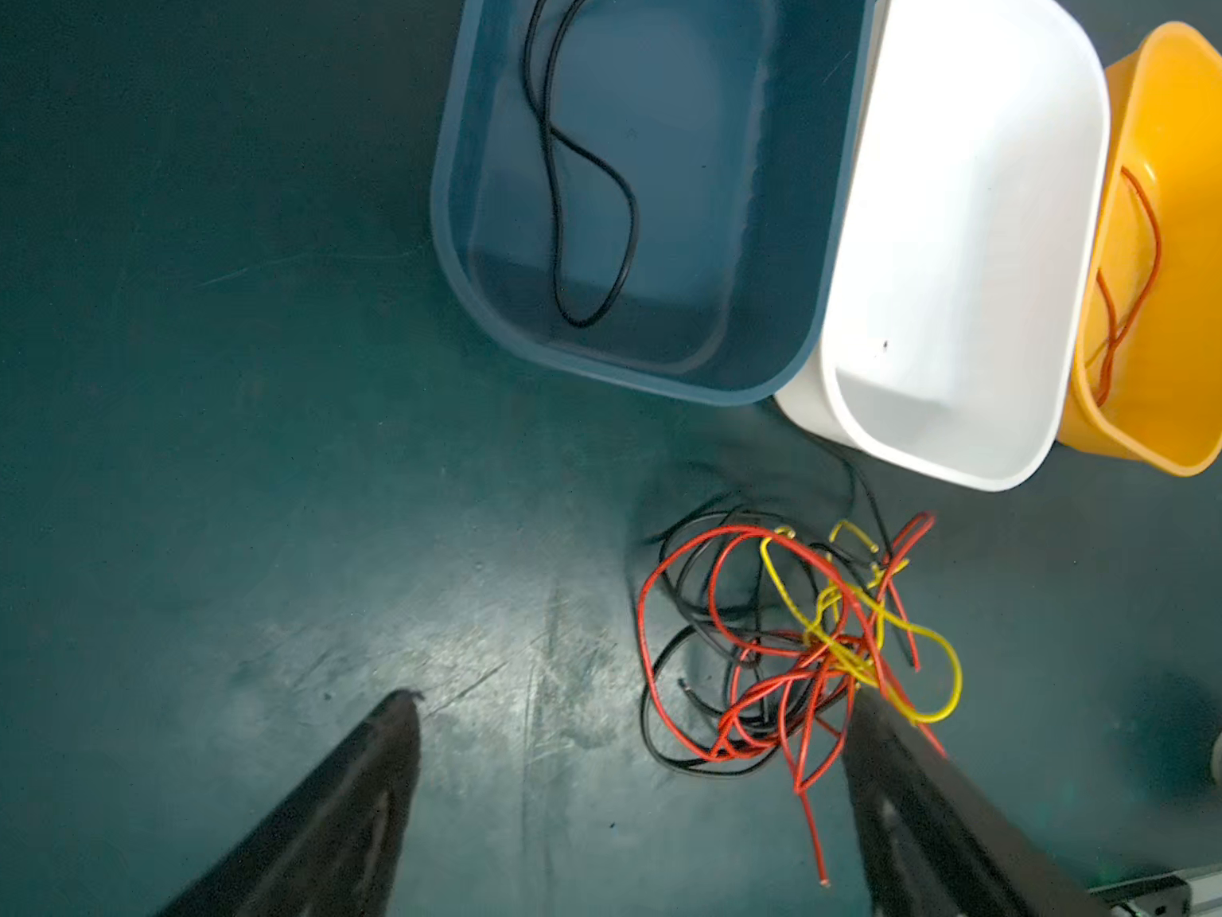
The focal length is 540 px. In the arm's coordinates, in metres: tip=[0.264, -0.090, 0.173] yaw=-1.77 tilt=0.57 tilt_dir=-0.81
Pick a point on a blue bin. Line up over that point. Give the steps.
Blue bin: at (714, 56)
Going straight down, the gripper lands at: (498, 536)
Error right in the picture ≈ 0.112 m
Error up in the picture ≈ 0.228 m
Picture right, in the arm's axes = (cos(yaw), sin(yaw)) = (cos(-1.77), sin(-1.77)) = (-0.198, -0.980)
Picture up, in the arm's axes = (-sin(yaw), cos(yaw)) = (0.980, -0.198)
Move = error right × picture right + error up × picture up = 0.112 × (-0.198, -0.980) + 0.228 × (0.980, -0.198) = (0.201, -0.155) m
Target = tip + move = (0.264, -0.090) + (0.201, -0.155) = (0.465, -0.245) m
Distance to move = √(0.201² + (-0.155)²) = 0.254 m
Lined up before the move (within 0.02 m)? 0.254 ≥ 0.02, so no
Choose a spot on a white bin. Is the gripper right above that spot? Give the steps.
White bin: at (932, 381)
Going straight down, the gripper lands at: (498, 536)
Error right in the picture ≈ 0.269 m
Error up in the picture ≈ 0.072 m
Picture right, in the arm's axes = (cos(yaw), sin(yaw)) = (cos(-1.77), sin(-1.77)) = (-0.198, -0.980)
Picture up, in the arm's axes = (-sin(yaw), cos(yaw)) = (0.980, -0.198)
Move = error right × picture right + error up × picture up = 0.269 × (-0.198, -0.980) + 0.072 × (0.980, -0.198) = (0.017, -0.278) m
Target = tip + move = (0.264, -0.090) + (0.017, -0.278) = (0.281, -0.368) m
Distance to move = √(0.017² + (-0.278)²) = 0.279 m
Lined up (within 0.02 m)? 0.279 ≥ 0.02, so no
